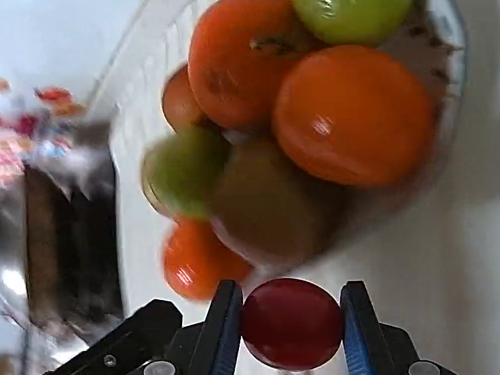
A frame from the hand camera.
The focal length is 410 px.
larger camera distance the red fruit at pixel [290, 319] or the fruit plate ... The fruit plate
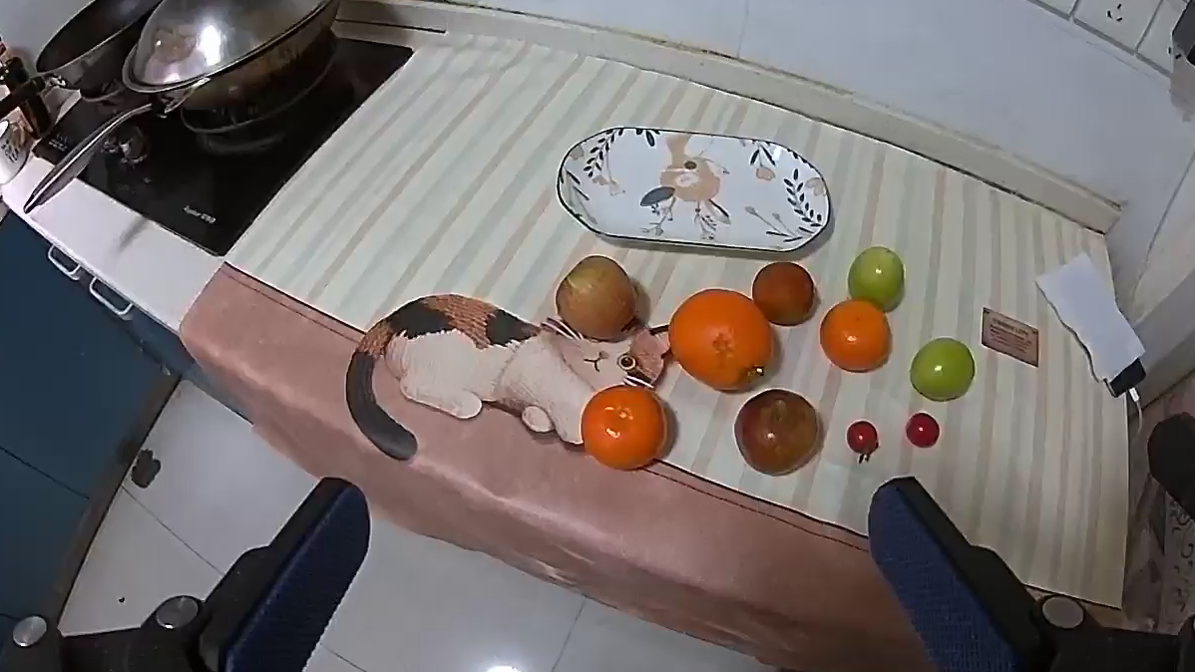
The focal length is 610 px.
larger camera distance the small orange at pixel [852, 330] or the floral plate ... The floral plate
